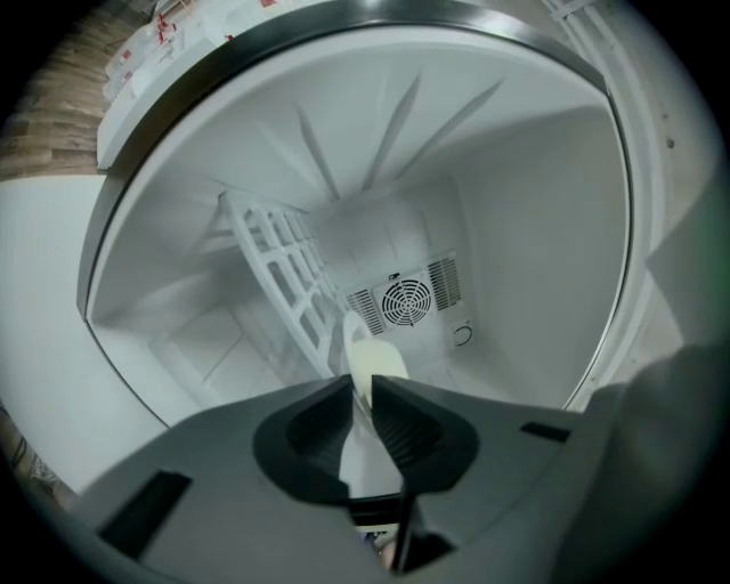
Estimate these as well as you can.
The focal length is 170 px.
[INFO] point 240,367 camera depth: 19.5 cm
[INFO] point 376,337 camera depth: 29.6 cm
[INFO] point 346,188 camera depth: 15.3 cm
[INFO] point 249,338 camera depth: 23.4 cm
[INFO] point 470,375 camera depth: 27.6 cm
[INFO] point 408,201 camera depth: 21.8 cm
